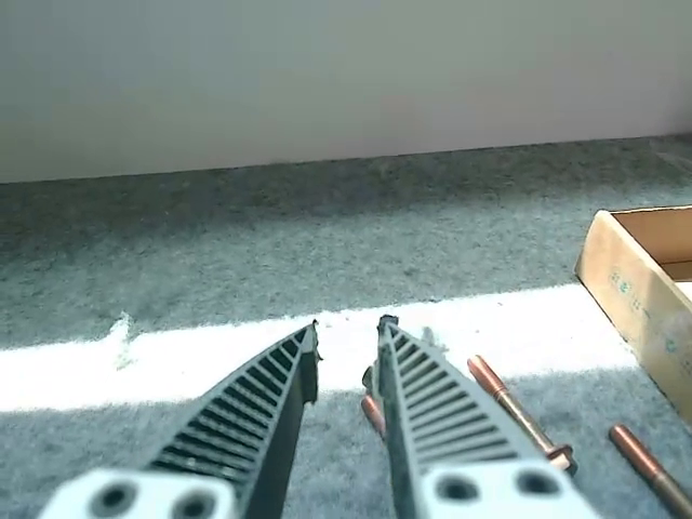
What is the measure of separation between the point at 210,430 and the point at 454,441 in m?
0.04

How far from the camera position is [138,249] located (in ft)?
1.17

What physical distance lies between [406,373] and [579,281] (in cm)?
27.1

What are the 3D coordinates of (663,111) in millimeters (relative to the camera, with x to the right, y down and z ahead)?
(322, -148, 496)

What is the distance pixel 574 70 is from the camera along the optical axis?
17.85 inches

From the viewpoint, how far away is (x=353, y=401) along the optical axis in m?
0.25

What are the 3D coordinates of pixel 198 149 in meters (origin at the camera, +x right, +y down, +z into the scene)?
(-0.133, -0.097, 0.441)

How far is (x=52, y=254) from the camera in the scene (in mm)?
351

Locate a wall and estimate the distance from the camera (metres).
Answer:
[325, 76], 0.420 metres

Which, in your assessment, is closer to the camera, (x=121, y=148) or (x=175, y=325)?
(x=175, y=325)

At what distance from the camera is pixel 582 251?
326 millimetres

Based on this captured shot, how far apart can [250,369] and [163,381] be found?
0.578 ft

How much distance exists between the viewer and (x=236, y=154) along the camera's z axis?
0.45 m

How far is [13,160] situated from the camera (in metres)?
0.42

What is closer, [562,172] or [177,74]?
[177,74]

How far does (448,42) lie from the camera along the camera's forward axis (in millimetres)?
419

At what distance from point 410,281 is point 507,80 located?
23.9 centimetres

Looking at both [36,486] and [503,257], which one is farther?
[503,257]
